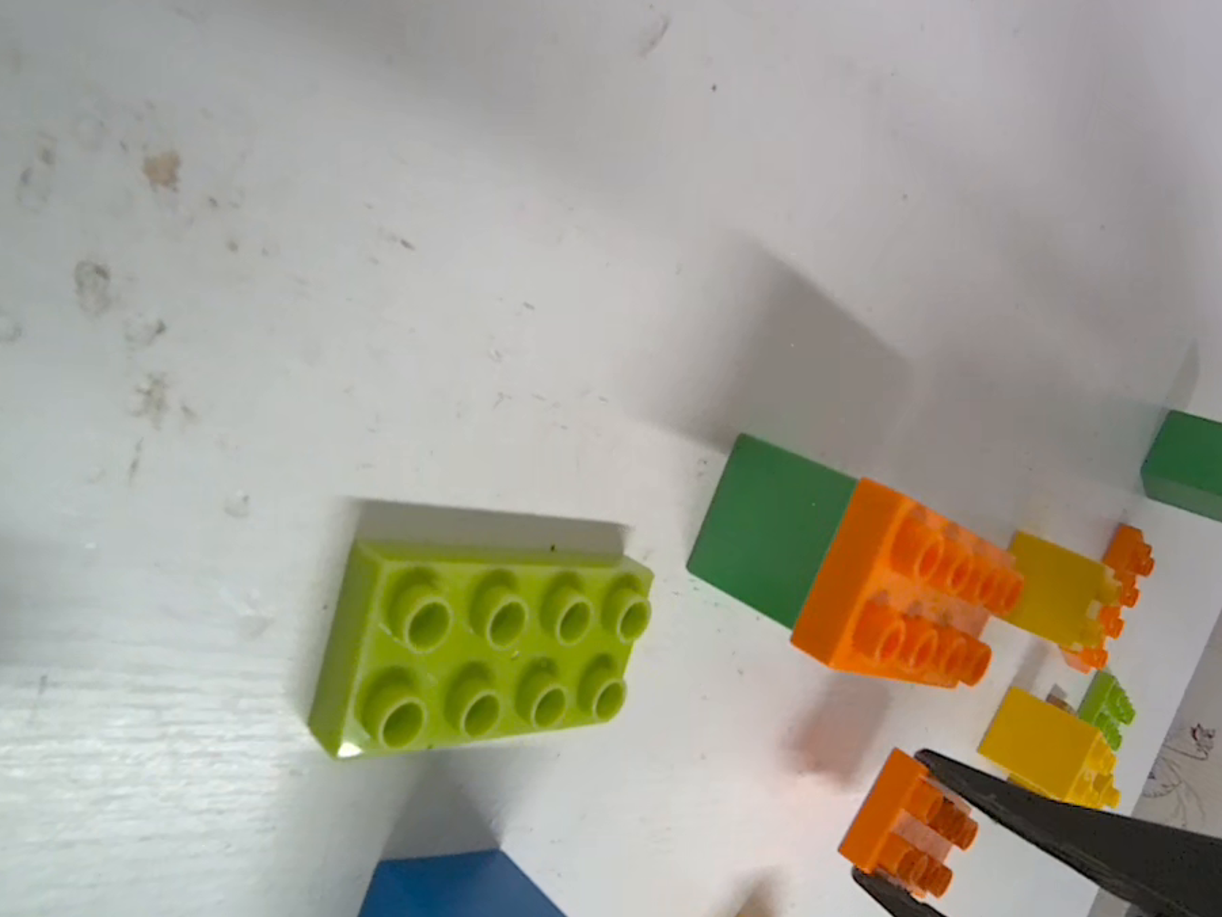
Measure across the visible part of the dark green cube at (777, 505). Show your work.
Physical size ≈ 3.1 cm
Endpoints: (738, 598), (799, 455)
Apparent size = √((799 - 738)² + (598 - 455)²) = 155 px
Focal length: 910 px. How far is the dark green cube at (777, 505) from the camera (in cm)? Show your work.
Distance from the camera = focal length · physical size / apparent size = 910 · 3.1 / 155 = 18.2 cm
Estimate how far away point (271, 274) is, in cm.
12.0
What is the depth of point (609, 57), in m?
0.145
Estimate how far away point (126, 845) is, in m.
0.133
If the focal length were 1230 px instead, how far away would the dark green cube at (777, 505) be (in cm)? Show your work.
Distance from the camera = focal length · physical size / apparent size = 1230 · 3.1 / 155 = 24.6 cm
